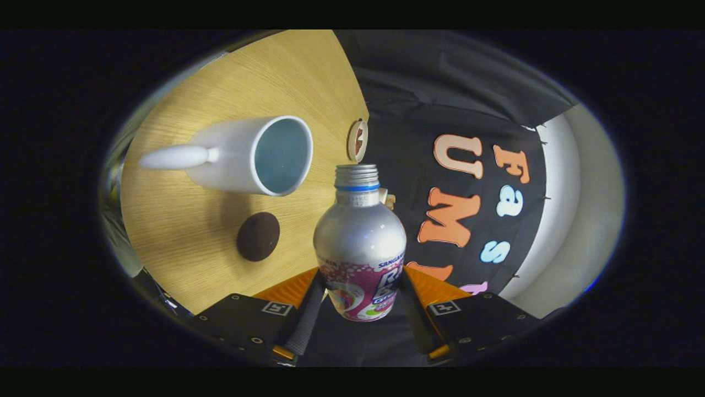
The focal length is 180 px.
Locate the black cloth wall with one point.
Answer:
[418,99]

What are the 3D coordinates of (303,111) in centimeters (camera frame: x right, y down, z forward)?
(-11.3, -21.6, 31.2)

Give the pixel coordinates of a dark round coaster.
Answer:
(258,236)

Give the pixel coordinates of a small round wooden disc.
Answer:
(357, 140)

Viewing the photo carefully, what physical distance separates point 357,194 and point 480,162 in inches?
44.72

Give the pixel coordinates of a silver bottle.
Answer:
(360, 242)

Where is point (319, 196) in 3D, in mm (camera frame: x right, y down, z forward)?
(-106, -17, 488)

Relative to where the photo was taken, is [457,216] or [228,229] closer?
[228,229]

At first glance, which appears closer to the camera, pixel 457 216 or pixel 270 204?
pixel 270 204

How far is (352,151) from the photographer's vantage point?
66.1 cm

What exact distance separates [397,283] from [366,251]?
58mm

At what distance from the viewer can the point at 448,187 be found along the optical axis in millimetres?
917

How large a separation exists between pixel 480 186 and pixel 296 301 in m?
1.124

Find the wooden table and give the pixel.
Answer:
[182,242]

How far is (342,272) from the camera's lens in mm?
107

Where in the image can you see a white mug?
(242, 155)

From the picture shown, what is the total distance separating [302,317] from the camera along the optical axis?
7.2cm

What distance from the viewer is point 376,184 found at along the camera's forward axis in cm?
11.0

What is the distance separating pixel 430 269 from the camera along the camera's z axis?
85.7 cm

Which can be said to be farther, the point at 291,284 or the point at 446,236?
the point at 446,236

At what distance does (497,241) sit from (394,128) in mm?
1055

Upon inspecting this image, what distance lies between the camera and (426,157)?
0.963m

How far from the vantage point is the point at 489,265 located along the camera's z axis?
2.575 feet
